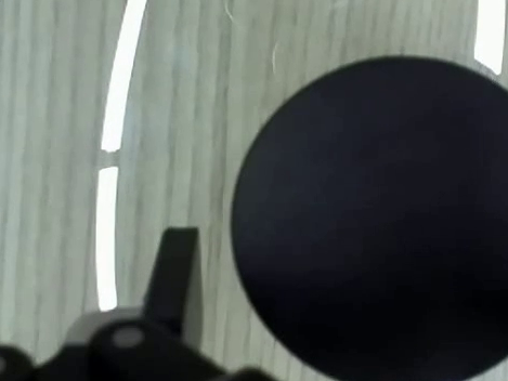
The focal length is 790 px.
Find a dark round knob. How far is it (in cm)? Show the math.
Location: (404, 214)
Edges: (328, 75), (477, 373)
Span in pixels = √((477 − 328)² + (373 − 75)²) = 333 px
Real span ≈ 5.9 cm
Depth = focal length × real span / span in pixels = 790 × 5.9 / 333 = 14.0 cm
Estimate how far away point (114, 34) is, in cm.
19.5
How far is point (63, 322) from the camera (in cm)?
20.3
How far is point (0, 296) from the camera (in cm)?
20.3
